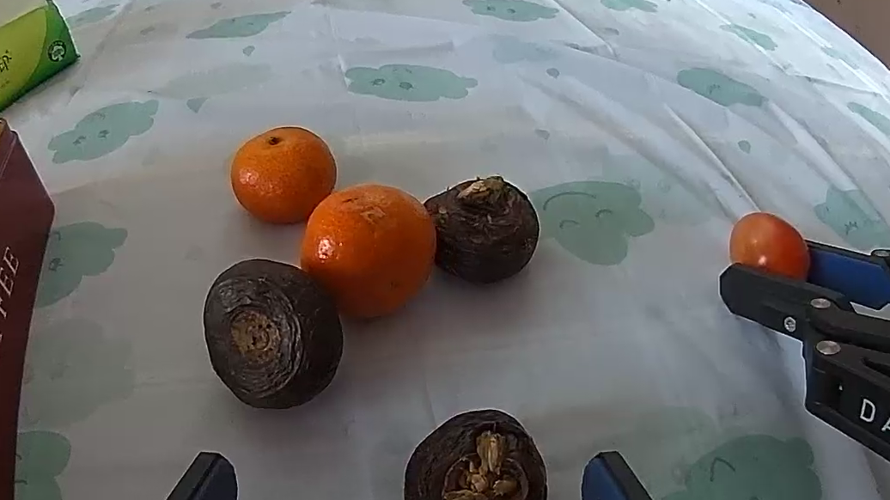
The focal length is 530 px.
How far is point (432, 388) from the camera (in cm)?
15.2
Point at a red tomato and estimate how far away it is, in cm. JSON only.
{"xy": [770, 243], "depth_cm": 15.4}
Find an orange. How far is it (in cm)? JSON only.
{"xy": [369, 240], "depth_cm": 14.0}
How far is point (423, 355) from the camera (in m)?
0.158
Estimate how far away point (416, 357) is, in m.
0.158
